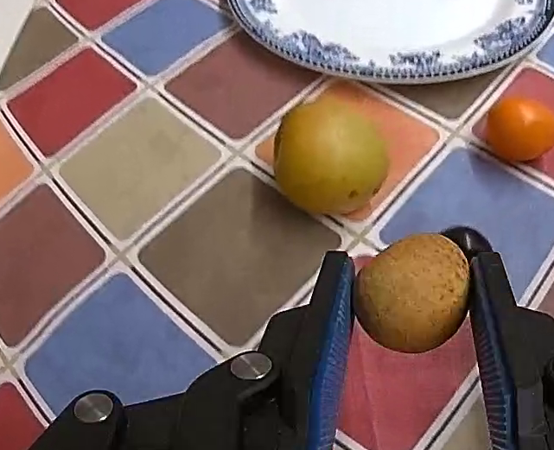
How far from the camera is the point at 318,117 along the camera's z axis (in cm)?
20.6

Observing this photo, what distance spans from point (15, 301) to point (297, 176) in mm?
148

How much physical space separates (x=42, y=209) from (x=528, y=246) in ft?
0.767

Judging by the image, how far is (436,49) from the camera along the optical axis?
271 mm

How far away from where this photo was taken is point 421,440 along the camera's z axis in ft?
0.597

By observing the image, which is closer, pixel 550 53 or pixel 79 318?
pixel 79 318

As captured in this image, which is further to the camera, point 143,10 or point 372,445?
point 143,10

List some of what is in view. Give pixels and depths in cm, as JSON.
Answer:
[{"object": "small tan fruit", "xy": [414, 294], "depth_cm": 10.6}, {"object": "chequered cloth", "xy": [142, 143], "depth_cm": 27.0}, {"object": "blue-rimmed white plate", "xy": [401, 66], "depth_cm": 26.2}]

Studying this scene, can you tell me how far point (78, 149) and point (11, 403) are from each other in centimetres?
13.6

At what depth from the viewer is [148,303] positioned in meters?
0.224

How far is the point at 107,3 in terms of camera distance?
34.2cm

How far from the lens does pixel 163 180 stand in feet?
0.842

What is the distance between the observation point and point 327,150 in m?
0.202

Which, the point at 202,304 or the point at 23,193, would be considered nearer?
the point at 202,304

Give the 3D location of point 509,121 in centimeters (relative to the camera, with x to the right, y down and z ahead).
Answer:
(10.5, -4.6, 22.0)

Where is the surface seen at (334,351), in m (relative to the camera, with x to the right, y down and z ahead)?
(0.010, 0.024, 0.099)

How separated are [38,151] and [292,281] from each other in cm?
16.2

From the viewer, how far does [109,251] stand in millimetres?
239
